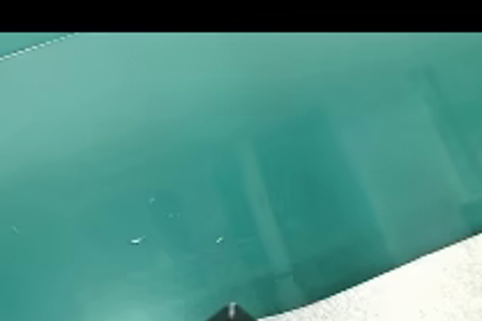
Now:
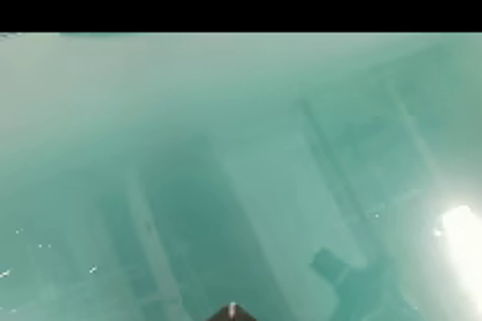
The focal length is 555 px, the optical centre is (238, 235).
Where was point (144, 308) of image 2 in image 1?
[255, 280]
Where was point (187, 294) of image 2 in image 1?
[298, 268]
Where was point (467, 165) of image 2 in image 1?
out of view
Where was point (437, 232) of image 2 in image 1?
out of view
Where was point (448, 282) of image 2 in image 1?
out of view
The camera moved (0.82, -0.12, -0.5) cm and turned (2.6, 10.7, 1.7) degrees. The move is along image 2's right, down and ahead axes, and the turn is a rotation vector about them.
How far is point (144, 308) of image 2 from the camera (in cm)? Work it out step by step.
Same point in image 1: (255, 280)
Lens distortion: small
Without the rotation = (255, 280) rotated by (-2.6, -10.7, -1.7) degrees = (152, 307)
Shift in x = 152 − 144 = 8 px, too small to triangulate
Estimated depth ≈ 49.7 cm
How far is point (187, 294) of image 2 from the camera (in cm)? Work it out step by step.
Same point in image 1: (298, 268)
Lens distortion: small
Without the rotation = (298, 268) rotated by (-2.6, -10.7, -1.7) degrees = (195, 293)
Shift in x = 195 − 187 = 8 px, too small to triangulate
Estimated depth ≈ 50.6 cm
